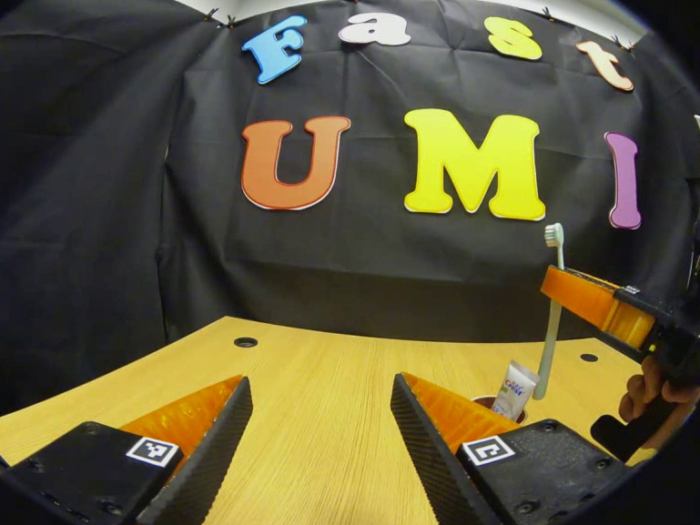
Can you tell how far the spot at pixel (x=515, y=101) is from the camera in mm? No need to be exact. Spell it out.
Five hundred thirty-seven millimetres.
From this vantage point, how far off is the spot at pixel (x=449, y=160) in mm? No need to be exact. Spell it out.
Five hundred eighty-five millimetres.
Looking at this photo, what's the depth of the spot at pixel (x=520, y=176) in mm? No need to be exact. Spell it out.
Five hundred fifty-nine millimetres.
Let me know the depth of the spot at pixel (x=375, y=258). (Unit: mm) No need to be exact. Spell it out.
Six hundred twenty-four millimetres.
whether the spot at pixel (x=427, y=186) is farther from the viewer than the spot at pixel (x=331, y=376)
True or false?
True.
